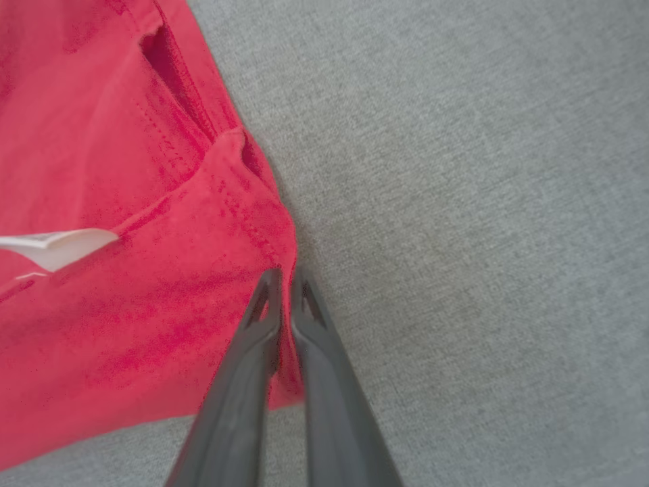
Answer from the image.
Which sits in front relative to the camera, the spot at (418, 21) or the spot at (614, 159)?
=> the spot at (614, 159)
From the camera, how far is the spot at (234, 212)?
=> around 12.4 centimeters
nearer the camera? the spot at (365, 86) or the spot at (613, 341)
=> the spot at (613, 341)
Can you tell how far the spot at (49, 199) is from the camera?
=> around 14.0 centimeters
Distance of the spot at (45, 21) from camera < 8.8 centimeters? Yes or no?
=> no
